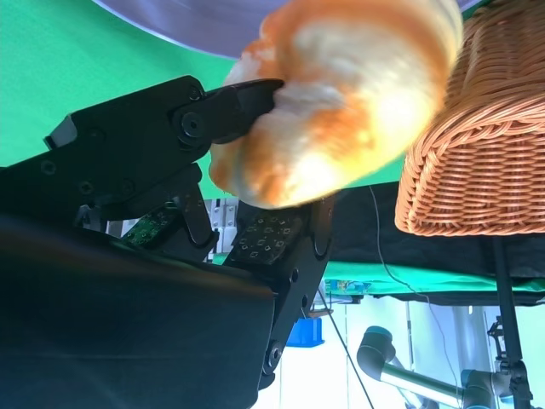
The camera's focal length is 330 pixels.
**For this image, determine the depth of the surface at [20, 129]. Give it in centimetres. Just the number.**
30.4

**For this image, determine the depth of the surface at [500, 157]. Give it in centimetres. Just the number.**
25.6

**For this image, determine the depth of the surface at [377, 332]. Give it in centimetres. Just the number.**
134.4

